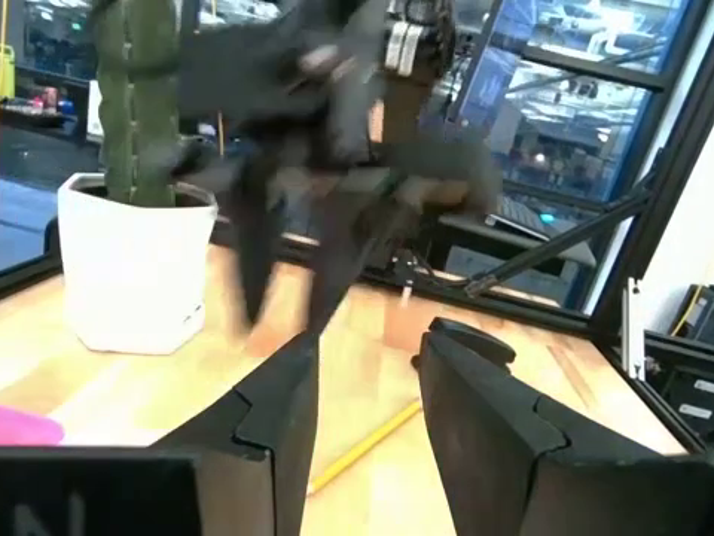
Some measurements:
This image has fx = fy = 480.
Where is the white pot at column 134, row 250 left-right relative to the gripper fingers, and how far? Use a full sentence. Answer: Measured sideways from the fingers, the position of the white pot is 16.9 centimeters to the left.
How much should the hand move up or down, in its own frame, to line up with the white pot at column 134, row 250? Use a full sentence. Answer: For the arm to point straight at the white pot at column 134, row 250, its up/down shift in gripper coordinates is 6.1 centimeters down.
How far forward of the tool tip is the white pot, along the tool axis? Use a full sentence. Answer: In the gripper's forward direction, the gap from the tips to the white pot measures 27.7 centimeters.
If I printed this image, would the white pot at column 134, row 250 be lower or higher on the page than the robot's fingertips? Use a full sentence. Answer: In the image, the white pot at column 134, row 250 appears higher than the robot's fingertips.
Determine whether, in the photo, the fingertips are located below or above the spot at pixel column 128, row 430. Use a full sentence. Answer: In the photo, the fingertips are above the spot at pixel column 128, row 430.
